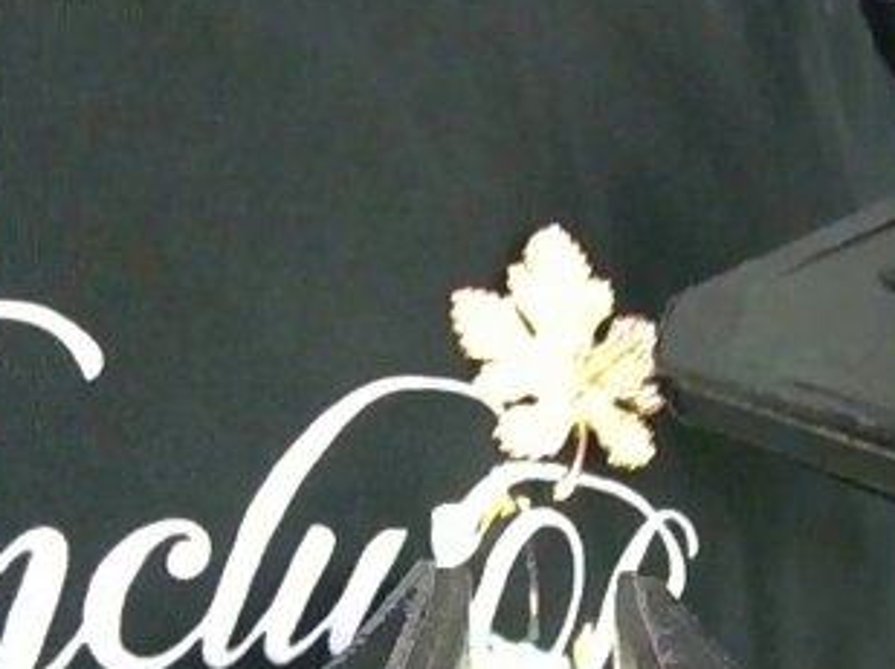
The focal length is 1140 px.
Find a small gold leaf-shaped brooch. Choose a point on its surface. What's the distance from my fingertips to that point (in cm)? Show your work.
Where the fingertips would meet: at (539, 594), depth ≈ 14.9 cm
Small gold leaf-shaped brooch: at (566, 369), depth ≈ 18.0 cm
Forward = object depth - fingertip depth = 18.0 - 14.9 = 3.1 cm
Right of the fingertips ≈ 0.4 cm
Down from the fingertips ≈ -3.2 cm
Straight-line distance = √(forward² + right² + down²) = √(3.1² + 0.4² + (-3.2)²) = 4.5 cm
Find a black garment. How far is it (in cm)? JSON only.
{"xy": [218, 59], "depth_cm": 14.6}
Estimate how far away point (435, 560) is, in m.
0.152
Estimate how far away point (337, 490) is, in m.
0.143
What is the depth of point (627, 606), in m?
0.131
